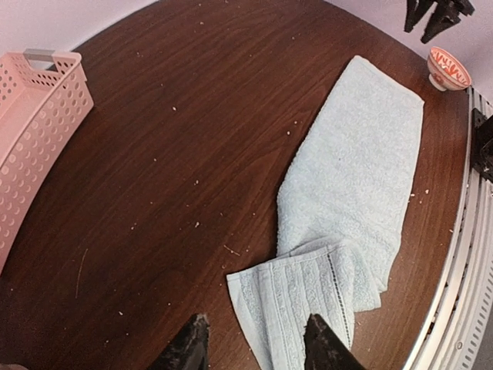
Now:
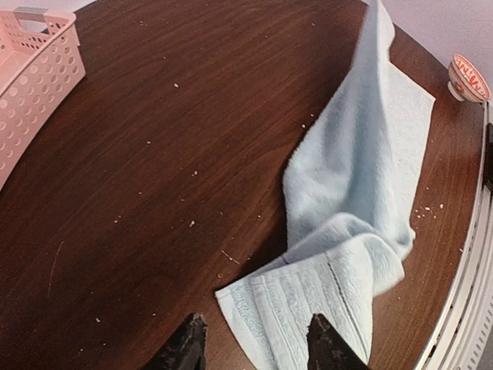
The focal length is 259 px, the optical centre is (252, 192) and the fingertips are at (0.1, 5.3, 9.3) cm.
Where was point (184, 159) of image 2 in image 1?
[186, 171]
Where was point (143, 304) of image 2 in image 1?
[159, 296]
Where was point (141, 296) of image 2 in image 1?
[157, 289]
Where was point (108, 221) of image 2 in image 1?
[125, 228]
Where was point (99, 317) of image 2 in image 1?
[122, 311]
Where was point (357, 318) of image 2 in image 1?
[346, 305]
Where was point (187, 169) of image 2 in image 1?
[190, 180]
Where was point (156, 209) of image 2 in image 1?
[166, 215]
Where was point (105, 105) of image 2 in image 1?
[114, 130]
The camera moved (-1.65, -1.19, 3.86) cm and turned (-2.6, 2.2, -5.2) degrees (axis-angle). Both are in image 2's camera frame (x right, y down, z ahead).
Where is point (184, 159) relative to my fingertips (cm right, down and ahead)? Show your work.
Match in image 1: (186, 171)
Lens distortion: small
Corrected for the turn = (186, 171) rotated by (2.6, -2.2, 5.2) degrees = (178, 152)
Disparity in y = 152 − 159 = -7 px, too small to triangulate
Depth ≈ 23.9 cm
Right of the camera ≈ -6.5 cm
Down from the camera ≈ -3.1 cm
From the fingertips = (right, down, depth) − fingertips = (-6.5, -3.1, 23.9) − (0.1, 5.3, 9.3) = (-6.6, -8.4, 14.6) cm
Between the fingers? no
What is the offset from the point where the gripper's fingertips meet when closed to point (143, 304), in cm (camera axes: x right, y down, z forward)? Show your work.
Match in image 1: (159, 296)
Lens distortion: too large to triangulate
Depth ≈ 18.9 cm
Right of the camera ≈ -9.1 cm
Down from the camera ≈ 9.3 cm
From the fingertips = (right, down, depth) − fingertips = (-9.1, 9.3, 18.9) − (0.1, 5.3, 9.3) = (-9.2, 4.0, 9.6) cm
Between the fingers? no
